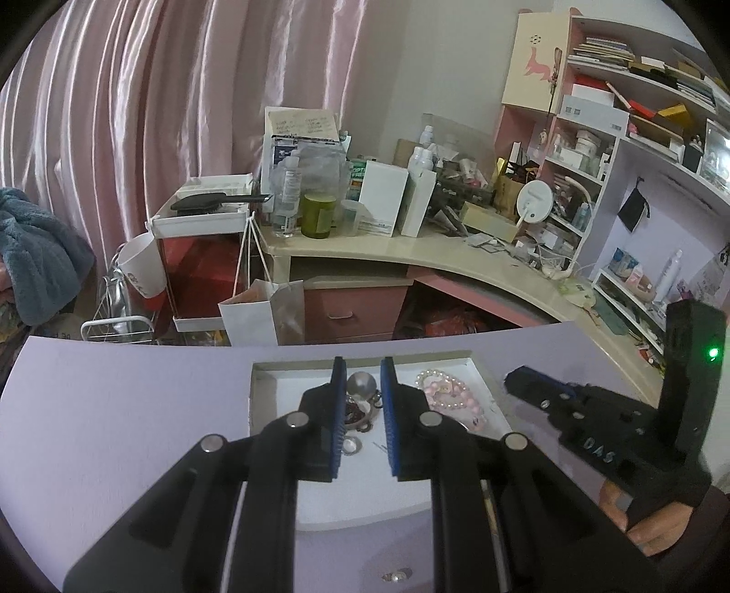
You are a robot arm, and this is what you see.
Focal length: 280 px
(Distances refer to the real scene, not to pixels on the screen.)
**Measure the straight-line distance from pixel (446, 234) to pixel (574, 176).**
55 centimetres

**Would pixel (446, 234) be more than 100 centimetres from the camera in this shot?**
no

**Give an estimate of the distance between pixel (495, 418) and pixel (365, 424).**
17 centimetres

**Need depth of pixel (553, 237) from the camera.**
87 centimetres

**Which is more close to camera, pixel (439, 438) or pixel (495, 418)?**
pixel (439, 438)

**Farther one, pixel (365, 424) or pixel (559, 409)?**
pixel (365, 424)

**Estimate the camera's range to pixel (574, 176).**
72 centimetres

